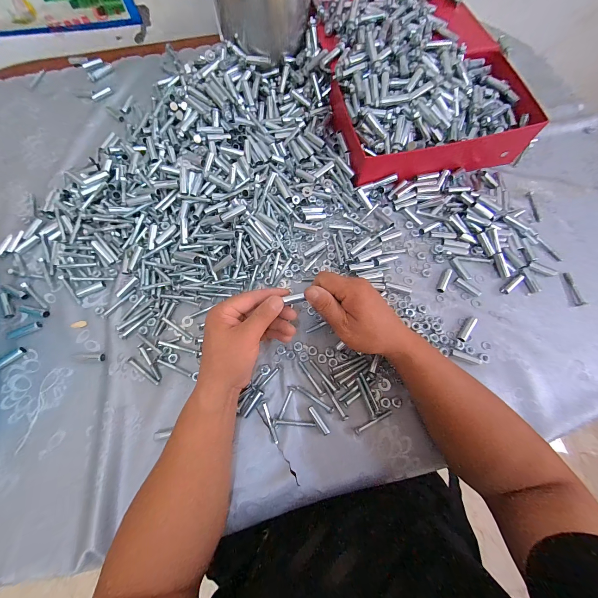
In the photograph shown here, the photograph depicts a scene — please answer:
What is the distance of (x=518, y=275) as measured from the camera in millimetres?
403

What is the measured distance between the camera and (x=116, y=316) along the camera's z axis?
1.247 ft

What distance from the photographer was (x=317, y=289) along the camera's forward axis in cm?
29.4

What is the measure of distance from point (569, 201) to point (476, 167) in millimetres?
172

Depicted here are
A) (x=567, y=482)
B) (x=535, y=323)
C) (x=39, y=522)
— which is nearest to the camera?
(x=567, y=482)

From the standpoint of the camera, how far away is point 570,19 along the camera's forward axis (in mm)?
872

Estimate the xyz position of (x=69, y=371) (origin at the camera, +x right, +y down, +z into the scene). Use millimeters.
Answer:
(-320, 101, 361)

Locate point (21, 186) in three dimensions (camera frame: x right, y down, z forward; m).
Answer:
(-0.480, -0.194, 0.448)

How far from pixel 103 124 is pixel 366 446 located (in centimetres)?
70.8

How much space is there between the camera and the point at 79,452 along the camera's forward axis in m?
0.33

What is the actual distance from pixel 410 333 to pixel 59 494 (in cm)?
47.2

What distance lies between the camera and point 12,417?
34.1cm

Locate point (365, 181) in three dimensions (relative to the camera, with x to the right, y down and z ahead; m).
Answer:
(0.107, -0.189, 0.416)

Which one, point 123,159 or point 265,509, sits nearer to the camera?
point 265,509

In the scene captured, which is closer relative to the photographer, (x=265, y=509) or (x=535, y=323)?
(x=265, y=509)

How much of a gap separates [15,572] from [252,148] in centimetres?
64.1

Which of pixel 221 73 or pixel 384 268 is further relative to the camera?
pixel 221 73

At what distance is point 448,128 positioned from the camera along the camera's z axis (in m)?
0.40

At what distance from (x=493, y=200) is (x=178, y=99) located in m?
0.56

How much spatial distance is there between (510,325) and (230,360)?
0.40m

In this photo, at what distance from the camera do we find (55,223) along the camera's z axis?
416 millimetres

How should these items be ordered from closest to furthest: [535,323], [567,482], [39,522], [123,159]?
[567,482]
[39,522]
[535,323]
[123,159]

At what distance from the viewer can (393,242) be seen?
0.42 metres
